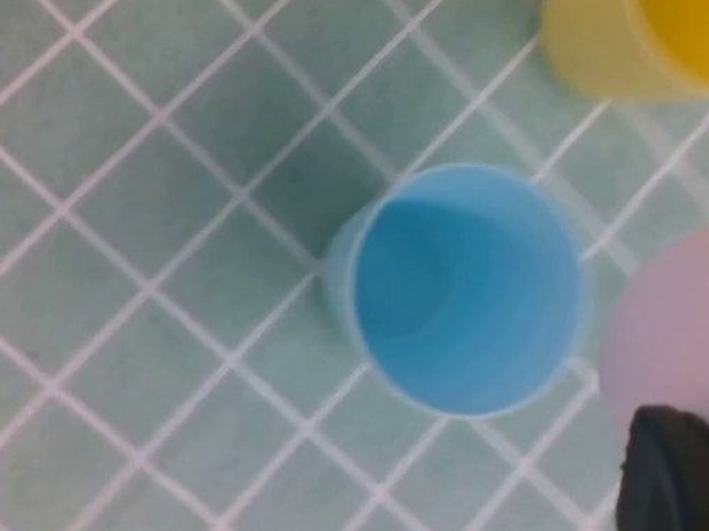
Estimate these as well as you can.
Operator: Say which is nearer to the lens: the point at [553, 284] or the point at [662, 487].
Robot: The point at [662, 487] is in front.
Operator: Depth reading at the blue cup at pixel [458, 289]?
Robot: 31.9 cm, roughly.
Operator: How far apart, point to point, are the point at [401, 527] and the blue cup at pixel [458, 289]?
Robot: It comes to 9.2 cm.
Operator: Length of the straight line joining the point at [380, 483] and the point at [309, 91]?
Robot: I get 14.7 cm.
